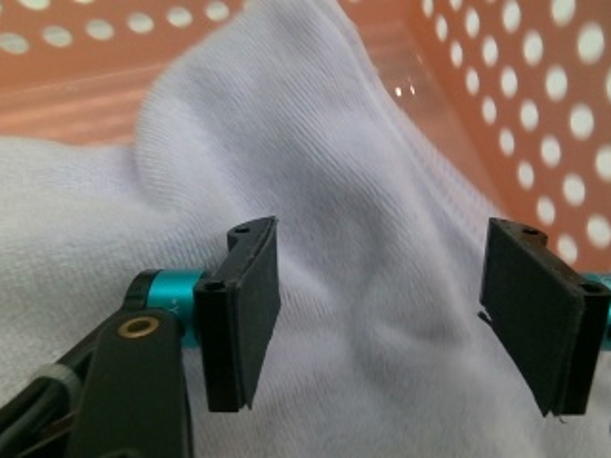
Q1. Find the distance between the spot at column 598, row 329 and the camera.
A1. ~6.5 centimeters.

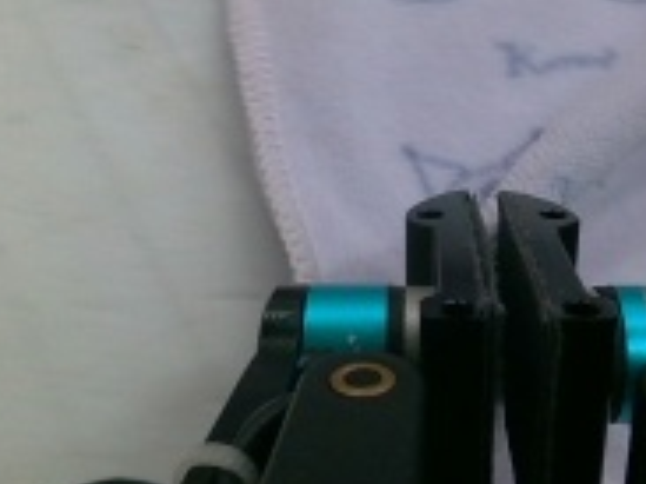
Q2. Find the distance between the spot at column 58, row 26 and the camera.
A2. ~14.6 centimeters.

